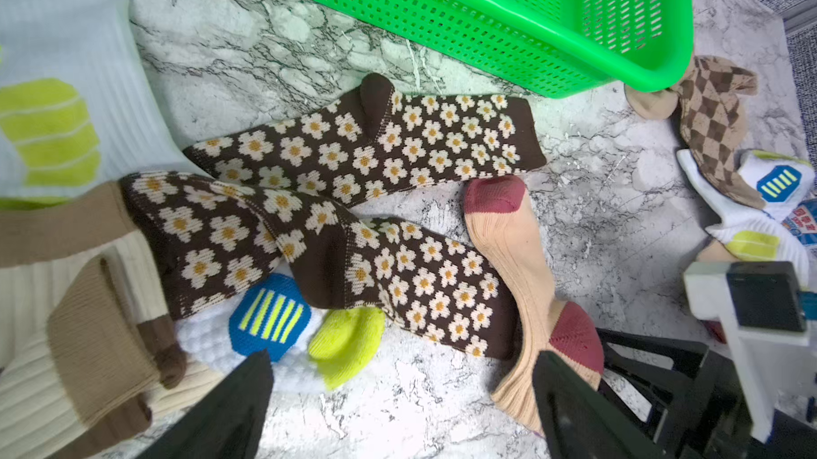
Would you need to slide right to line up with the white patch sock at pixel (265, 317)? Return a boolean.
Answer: False
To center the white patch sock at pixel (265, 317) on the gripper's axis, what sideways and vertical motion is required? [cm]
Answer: left: 7.8 and down: 5.2
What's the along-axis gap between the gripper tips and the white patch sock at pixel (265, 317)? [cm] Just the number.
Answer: 6.6
